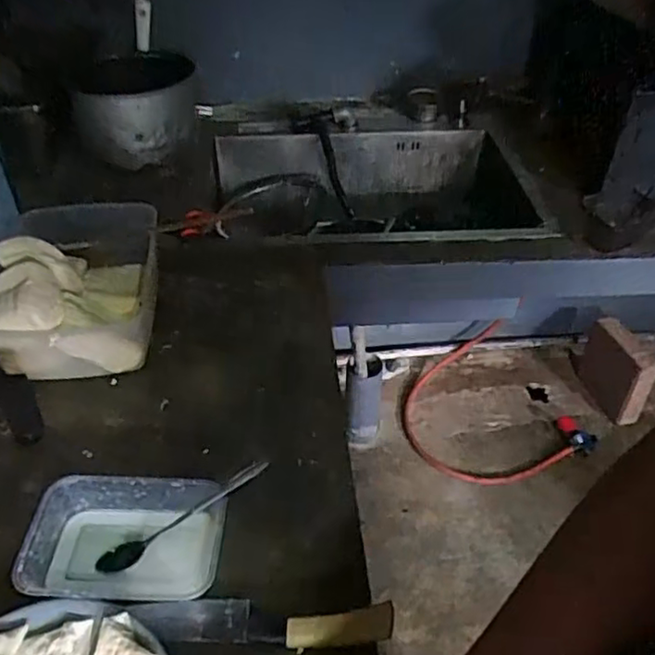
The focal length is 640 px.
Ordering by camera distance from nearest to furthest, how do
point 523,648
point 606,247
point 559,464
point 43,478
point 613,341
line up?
point 523,648
point 43,478
point 606,247
point 559,464
point 613,341

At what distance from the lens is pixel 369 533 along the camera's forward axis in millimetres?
1501

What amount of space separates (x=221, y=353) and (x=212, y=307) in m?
0.07

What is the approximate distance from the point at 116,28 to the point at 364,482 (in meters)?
1.14

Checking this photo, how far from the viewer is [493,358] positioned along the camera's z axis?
1.93 meters

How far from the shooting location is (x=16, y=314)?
70.5 centimetres

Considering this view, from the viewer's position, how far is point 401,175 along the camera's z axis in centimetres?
132.9

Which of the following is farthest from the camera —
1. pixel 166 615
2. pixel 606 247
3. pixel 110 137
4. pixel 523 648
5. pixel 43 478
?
pixel 110 137

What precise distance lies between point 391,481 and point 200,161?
906 mm

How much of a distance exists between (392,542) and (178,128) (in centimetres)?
101.3

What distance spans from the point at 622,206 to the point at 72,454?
92.5cm

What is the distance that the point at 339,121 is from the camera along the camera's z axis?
1.30 metres

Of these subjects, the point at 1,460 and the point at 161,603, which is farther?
the point at 1,460

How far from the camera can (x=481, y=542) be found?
4.896ft

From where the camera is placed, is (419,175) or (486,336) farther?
(486,336)

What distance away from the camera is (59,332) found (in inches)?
27.82

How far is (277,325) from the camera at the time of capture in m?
0.88

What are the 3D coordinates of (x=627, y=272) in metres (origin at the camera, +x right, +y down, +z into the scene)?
(0.477, -0.088, 1.022)

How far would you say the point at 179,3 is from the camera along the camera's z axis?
118.4 cm

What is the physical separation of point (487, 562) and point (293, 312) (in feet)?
2.92

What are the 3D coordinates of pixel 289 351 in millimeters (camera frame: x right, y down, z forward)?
(-52, 32, 878)

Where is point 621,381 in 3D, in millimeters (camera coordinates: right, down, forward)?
(860, 159, 1882)

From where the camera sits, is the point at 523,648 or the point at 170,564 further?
the point at 170,564
